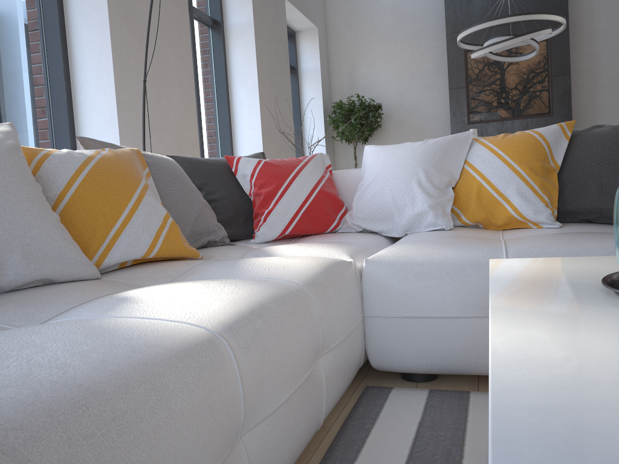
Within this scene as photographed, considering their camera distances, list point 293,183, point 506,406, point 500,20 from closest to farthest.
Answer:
1. point 506,406
2. point 293,183
3. point 500,20

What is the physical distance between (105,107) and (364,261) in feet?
8.18

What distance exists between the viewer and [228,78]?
564cm

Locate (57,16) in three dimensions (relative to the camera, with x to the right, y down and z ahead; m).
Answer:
(-1.61, -1.38, 3.43)

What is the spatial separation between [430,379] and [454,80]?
6294mm

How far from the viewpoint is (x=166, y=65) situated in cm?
396

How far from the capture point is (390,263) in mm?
1601

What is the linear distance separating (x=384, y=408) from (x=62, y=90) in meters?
3.03

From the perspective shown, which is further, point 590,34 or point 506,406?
point 590,34

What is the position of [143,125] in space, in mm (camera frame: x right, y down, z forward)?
(-879, -565, 2841)

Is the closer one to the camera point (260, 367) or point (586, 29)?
point (260, 367)

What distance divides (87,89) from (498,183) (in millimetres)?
2684

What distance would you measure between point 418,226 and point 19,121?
2548mm

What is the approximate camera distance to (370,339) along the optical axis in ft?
5.32

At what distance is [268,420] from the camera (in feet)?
3.01

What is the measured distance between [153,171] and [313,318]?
987mm

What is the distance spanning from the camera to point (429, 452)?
1202 millimetres

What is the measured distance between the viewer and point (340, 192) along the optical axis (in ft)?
8.36

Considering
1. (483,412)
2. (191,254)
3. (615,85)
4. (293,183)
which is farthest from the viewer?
(615,85)

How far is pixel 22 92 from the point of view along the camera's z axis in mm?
3290

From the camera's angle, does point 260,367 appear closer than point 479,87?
Yes

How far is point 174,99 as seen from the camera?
4040mm

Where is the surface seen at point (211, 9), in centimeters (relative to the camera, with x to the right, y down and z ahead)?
(-102, -231, 558)
